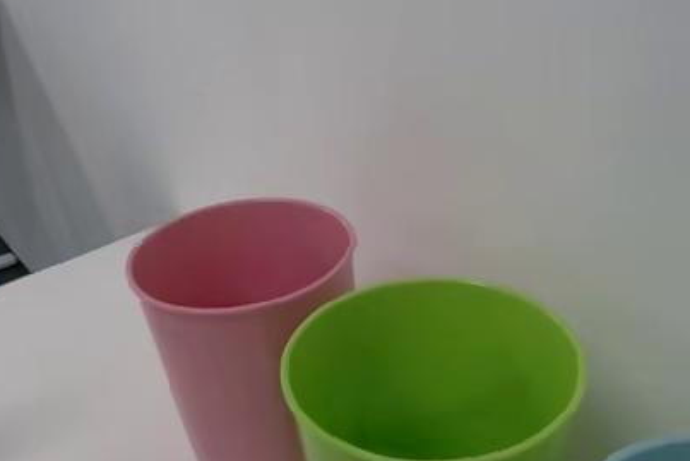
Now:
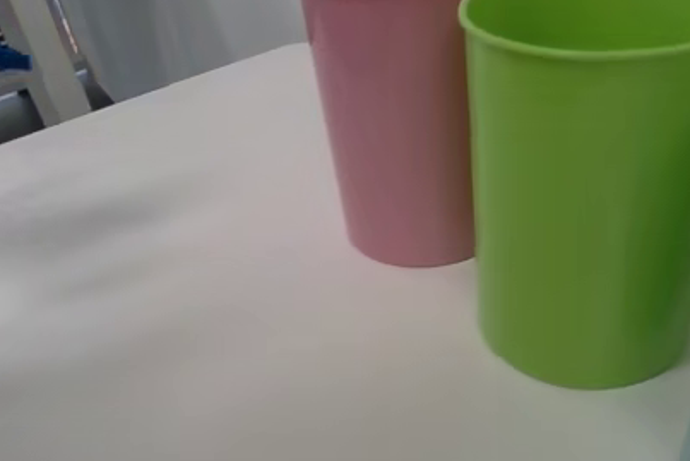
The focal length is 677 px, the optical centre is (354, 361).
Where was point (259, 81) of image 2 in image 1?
[122, 276]
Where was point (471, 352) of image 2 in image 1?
out of view
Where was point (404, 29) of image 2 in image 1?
[240, 345]
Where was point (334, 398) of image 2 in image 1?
out of view
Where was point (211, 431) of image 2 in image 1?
out of view
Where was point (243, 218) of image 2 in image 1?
[98, 459]
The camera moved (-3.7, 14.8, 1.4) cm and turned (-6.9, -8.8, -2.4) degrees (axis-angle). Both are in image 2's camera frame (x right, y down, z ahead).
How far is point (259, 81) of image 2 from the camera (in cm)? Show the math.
In image 1: (122, 276)
Lens distortion: small
Corrected for the turn = (122, 276) rotated by (6.9, 8.8, 2.4) degrees = (235, 189)
Disparity in y = 189 - 81 = 108 px
Pixels from centre = 189 - 361 = -172 px
Depth = (focal length · move down - pixels from centre · move ahead) / disparity = (677 · 14.8 - (-172) · 1.4) / 108 = (10019.6 - (-240.8)) / 108 = 10260.4 / 108 = 95.0 cm
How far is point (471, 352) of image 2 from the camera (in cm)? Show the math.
In image 1: out of view, so can't triangulate
Estimated depth ≈ 49.0 cm
